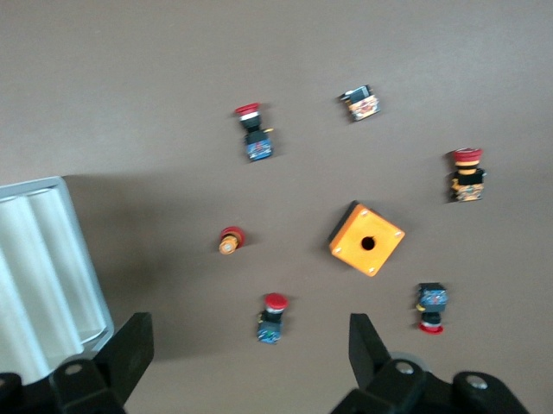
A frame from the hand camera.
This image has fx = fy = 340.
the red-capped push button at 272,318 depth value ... 55 cm
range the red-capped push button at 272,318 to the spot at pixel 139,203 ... 28 cm
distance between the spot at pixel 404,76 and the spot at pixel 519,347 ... 50 cm
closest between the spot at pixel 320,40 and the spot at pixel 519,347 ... the spot at pixel 320,40
